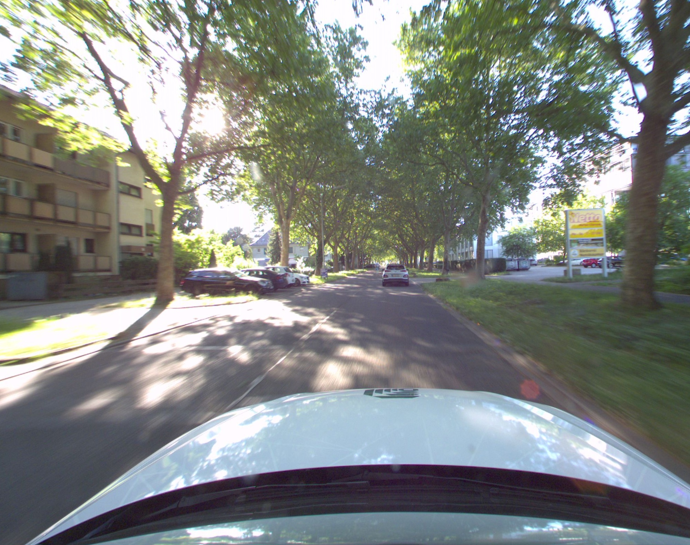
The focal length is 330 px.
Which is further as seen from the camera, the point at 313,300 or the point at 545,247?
the point at 545,247

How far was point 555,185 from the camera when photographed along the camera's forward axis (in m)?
22.1

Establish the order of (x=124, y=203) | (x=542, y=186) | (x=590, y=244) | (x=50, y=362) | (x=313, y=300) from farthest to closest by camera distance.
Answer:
(x=124, y=203) > (x=542, y=186) > (x=590, y=244) > (x=313, y=300) > (x=50, y=362)

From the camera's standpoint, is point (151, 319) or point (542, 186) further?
point (542, 186)

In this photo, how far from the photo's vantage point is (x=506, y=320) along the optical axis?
758 centimetres

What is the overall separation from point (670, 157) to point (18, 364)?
14.4 metres

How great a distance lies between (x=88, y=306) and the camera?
14.7 metres

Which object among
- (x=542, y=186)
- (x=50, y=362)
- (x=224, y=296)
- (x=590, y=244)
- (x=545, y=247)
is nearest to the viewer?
(x=50, y=362)

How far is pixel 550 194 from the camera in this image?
72.6 ft

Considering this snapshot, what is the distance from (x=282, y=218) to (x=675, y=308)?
1052 inches

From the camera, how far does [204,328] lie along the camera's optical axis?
8.90m

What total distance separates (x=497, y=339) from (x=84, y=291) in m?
20.6

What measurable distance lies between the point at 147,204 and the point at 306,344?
27699 mm

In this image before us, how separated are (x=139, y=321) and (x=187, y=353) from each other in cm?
503

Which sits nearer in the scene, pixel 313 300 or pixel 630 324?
pixel 630 324

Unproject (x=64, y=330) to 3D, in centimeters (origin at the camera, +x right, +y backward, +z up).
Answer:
(-664, -907, -135)

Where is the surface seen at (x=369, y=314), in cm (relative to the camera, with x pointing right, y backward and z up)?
(83, -1038, -126)

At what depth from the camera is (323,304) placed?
1341cm

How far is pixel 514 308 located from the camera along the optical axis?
959 cm

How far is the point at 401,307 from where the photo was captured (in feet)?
38.0

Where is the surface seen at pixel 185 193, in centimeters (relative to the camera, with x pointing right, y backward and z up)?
(-664, -1522, 339)

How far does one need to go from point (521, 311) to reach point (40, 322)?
502 inches

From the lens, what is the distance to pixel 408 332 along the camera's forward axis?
287 inches
